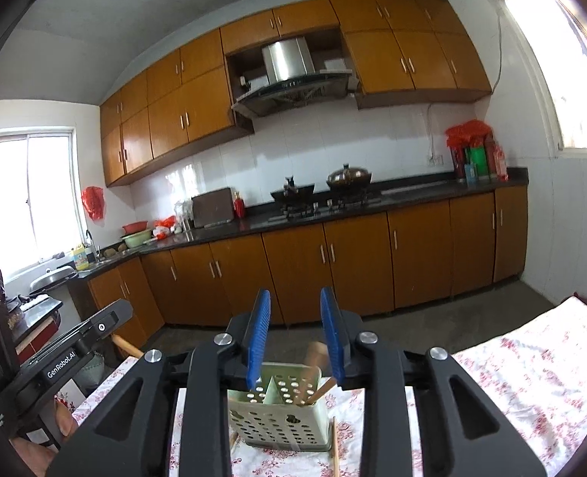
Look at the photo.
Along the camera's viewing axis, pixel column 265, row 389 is 0.249 m out.
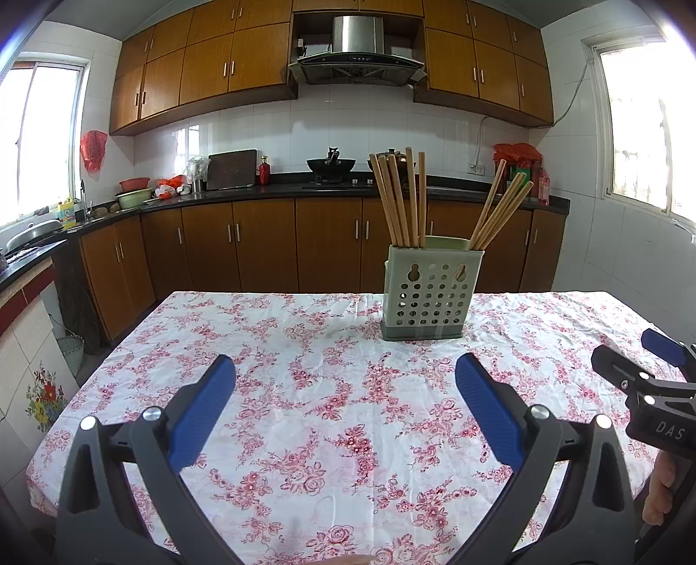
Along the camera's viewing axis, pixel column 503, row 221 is 0.288 m out.
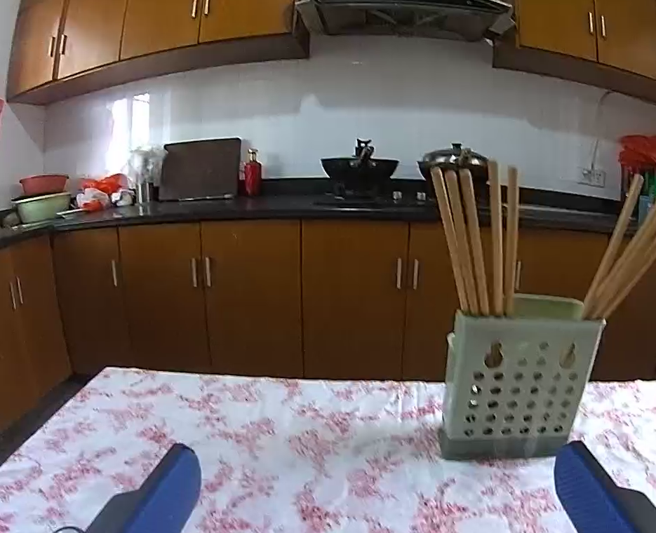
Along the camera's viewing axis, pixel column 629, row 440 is 0.340 m out.
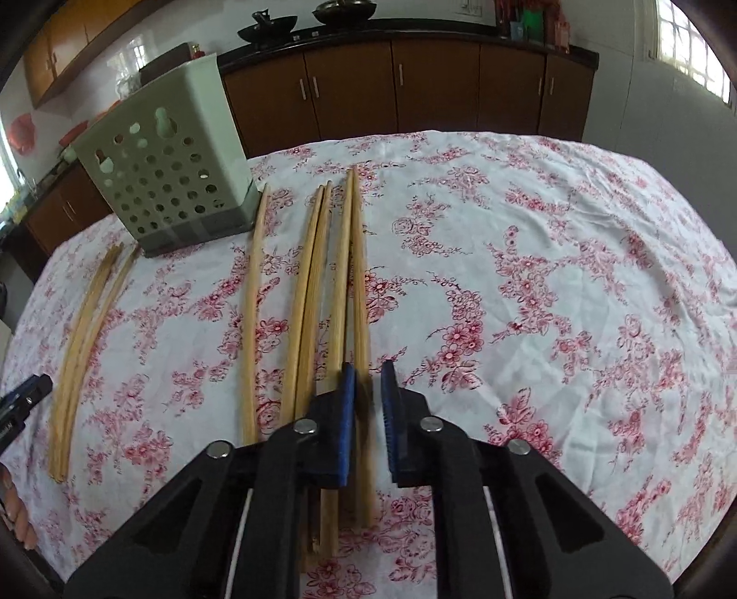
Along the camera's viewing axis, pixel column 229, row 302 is 0.163 m out.
